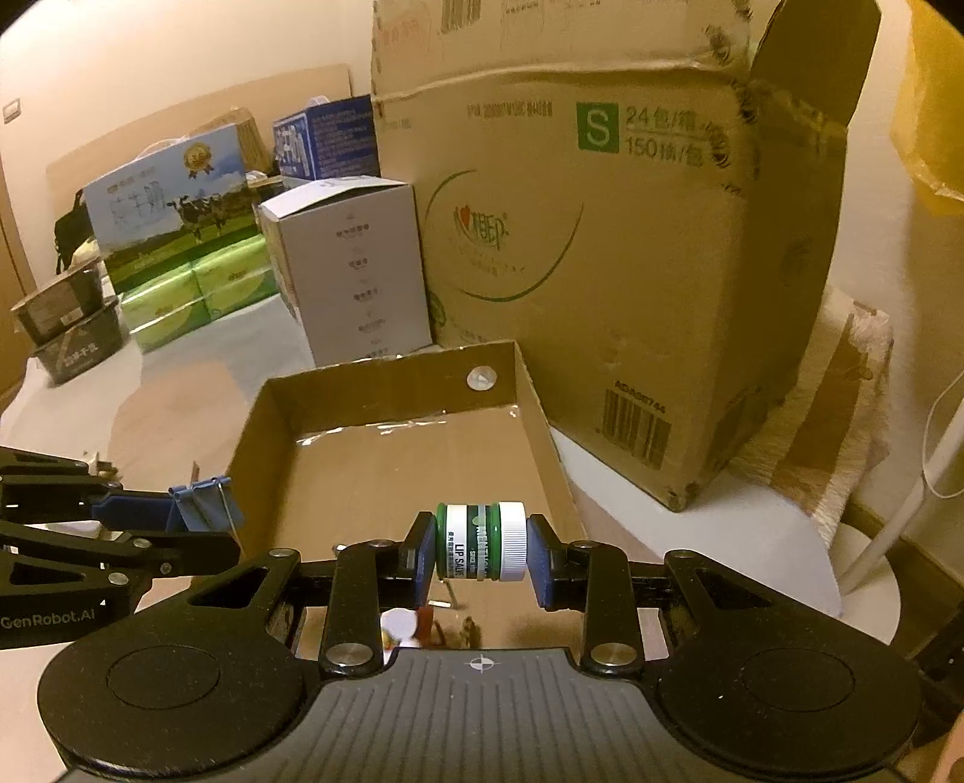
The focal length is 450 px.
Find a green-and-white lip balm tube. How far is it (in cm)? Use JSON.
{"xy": [480, 542], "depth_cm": 12.0}
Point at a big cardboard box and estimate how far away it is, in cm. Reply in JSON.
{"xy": [627, 177], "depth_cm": 20.3}
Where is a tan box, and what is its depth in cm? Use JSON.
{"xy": [343, 452], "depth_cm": 36.3}
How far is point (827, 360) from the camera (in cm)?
41.7
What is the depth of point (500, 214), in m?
0.30
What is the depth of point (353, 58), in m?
1.38
